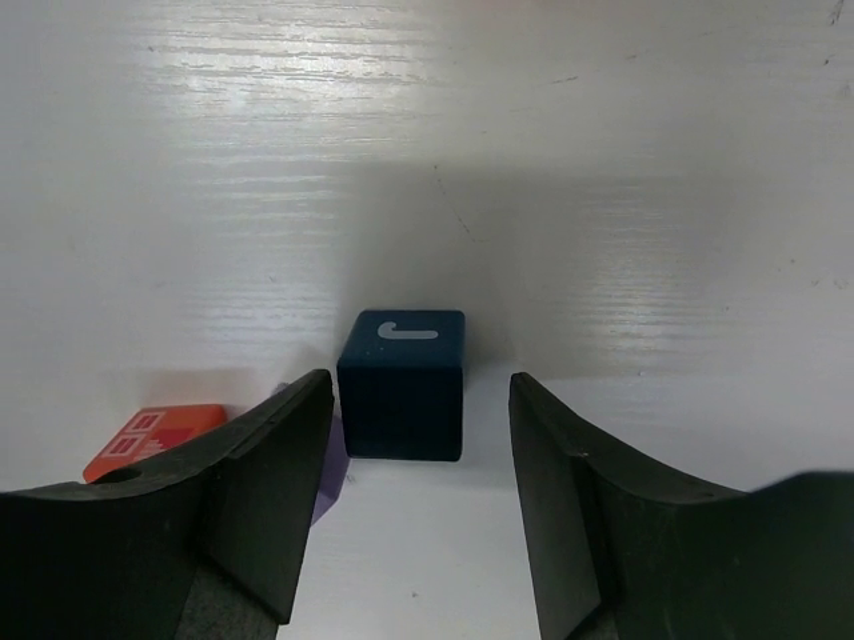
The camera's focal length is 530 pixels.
Is a gripper opening of 1.2cm wide enough to fit around the dark blue wood block seen at [402, 359]?
(a) Yes (b) No
b
If you use the purple block seen at [330, 487] as a reference, is the labelled orange-red block seen at [155, 430] on the left or the right in the photo?
(a) left (b) right
a
Which is it in the photo: is the labelled orange-red block seen at [155, 430] to the left or to the right of the dark blue wood block seen at [402, 359]?
(a) left (b) right
a
